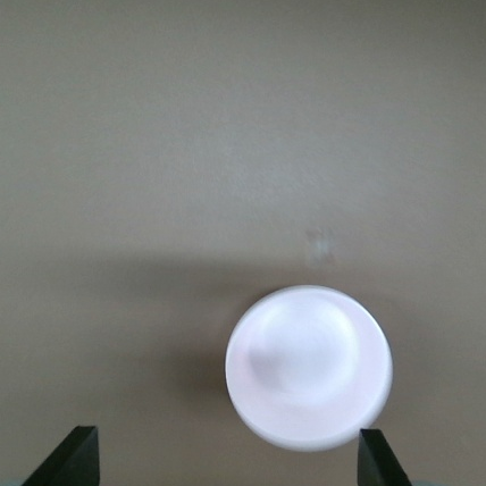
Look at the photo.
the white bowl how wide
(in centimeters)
12.9
